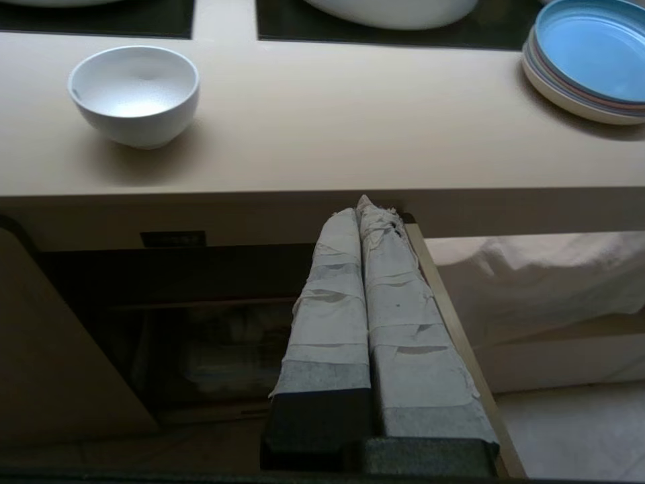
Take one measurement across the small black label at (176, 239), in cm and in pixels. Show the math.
Physical size ~ 6.8 cm
Opposite edges: (142, 239), (206, 239)
Size in pixels = 206 - 142 = 64 px
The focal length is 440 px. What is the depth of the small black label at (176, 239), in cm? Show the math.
Distance from the camera = focal length * physical size / size in pixels = 440 * 6.8 / 64 = 46.8 cm
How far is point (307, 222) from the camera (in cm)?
46.4
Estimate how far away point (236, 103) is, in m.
0.49
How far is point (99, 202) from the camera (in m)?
0.41
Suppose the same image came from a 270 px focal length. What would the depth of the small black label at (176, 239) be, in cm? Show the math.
Distance from the camera = focal length * physical size / size in pixels = 270 * 6.8 / 64 = 28.7 cm
